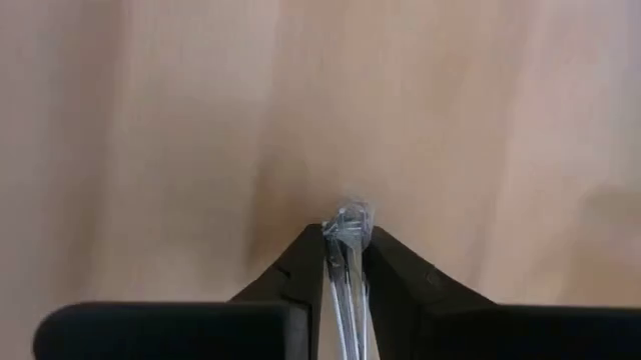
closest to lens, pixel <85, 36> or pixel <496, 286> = pixel <85, 36>
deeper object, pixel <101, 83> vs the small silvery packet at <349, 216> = small silvery packet at <349, 216>
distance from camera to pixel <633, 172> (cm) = 14.5
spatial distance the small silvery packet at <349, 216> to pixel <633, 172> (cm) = 13.7
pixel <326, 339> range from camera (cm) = 11.1
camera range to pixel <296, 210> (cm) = 10.7
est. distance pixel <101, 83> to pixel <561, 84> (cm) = 16.4
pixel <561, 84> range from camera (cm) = 13.0
